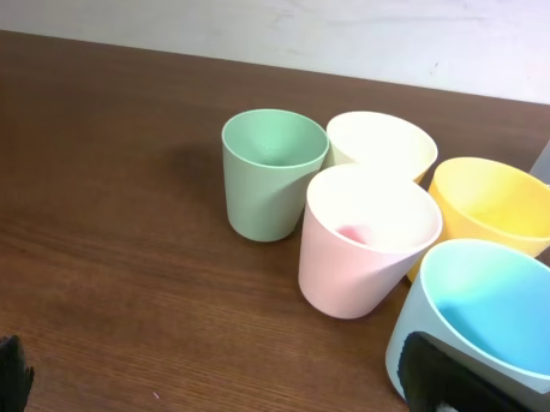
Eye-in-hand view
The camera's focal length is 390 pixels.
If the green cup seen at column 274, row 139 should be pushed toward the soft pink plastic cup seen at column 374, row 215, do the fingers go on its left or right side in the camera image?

left

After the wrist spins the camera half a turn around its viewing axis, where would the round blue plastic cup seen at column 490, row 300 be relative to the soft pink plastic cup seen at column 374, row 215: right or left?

left

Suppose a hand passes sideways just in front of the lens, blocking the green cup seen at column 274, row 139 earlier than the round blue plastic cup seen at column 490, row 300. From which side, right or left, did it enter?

left

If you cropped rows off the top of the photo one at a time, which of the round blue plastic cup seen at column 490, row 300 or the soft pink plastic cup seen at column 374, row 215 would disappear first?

the soft pink plastic cup

